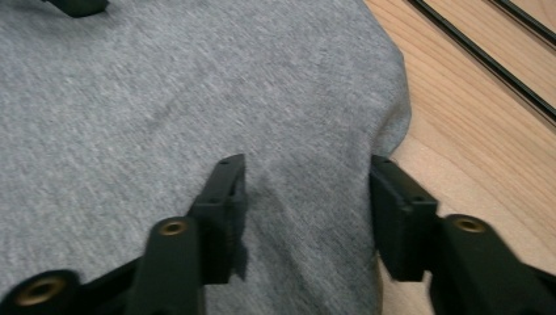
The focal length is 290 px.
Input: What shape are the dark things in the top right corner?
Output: They are long, thin and straight, like narrow strips.
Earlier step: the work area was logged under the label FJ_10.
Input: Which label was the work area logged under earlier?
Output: It was logged under the label FJ_10.
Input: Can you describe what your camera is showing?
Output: My black gripper fingers are at the bottom of the view over a piece of heathered grey fabric on a light wooden surface, with thin dark strips at the top right and part of a black object at the top left.
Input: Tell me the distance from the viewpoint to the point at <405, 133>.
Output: 11.8 cm
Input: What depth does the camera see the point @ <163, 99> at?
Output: 10.9 cm
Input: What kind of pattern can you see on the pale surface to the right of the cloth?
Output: It has a wood grain pattern of fine streaks.
